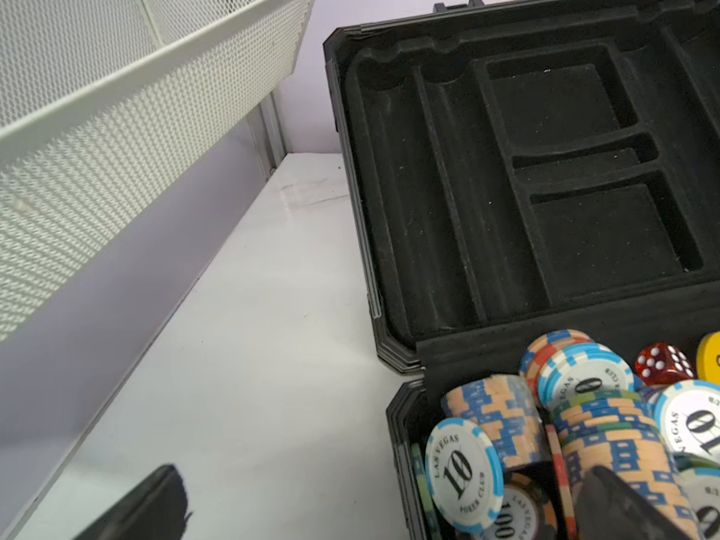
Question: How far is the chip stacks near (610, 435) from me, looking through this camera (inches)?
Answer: Roughly 5.8 inches from the viewpoint.

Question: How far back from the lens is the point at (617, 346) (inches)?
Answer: About 7.7 inches.

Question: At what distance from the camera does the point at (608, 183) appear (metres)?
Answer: 0.262 metres from the camera.

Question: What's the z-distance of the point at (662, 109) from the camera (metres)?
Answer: The point at (662, 109) sits about 0.276 metres away.

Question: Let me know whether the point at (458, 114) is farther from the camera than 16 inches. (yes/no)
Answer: no

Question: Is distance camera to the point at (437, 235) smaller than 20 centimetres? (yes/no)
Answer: no

